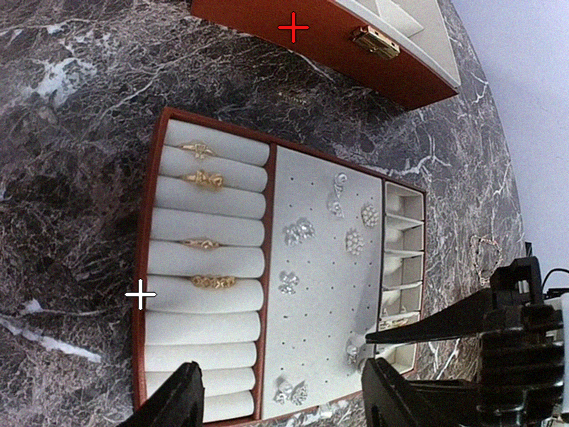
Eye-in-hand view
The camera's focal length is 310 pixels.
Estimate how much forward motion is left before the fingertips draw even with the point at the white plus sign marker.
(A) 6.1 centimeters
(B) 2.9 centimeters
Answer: B
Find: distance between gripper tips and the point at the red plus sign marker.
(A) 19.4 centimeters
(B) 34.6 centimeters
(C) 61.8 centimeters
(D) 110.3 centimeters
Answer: A
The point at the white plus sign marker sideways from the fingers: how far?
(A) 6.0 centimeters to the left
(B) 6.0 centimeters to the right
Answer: A
